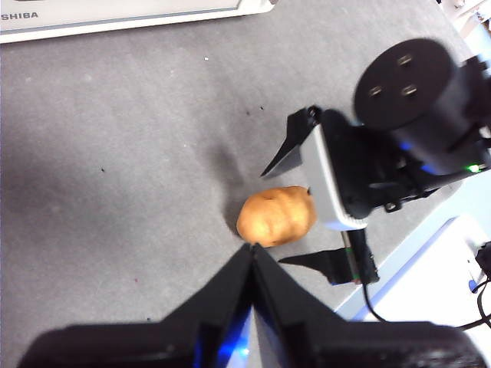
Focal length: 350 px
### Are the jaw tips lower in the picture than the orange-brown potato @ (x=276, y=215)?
yes

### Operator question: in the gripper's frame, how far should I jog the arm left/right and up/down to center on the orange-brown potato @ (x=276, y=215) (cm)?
2.4 to the right, 7.9 down

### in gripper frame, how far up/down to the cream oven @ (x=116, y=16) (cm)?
10.7 up

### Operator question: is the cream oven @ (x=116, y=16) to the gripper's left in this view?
yes

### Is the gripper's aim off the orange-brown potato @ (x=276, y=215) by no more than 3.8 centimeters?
no

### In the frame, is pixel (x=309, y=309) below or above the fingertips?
below

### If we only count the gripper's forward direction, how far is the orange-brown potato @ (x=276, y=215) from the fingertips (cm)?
20.7

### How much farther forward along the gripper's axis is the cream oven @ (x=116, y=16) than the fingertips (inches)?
11.5

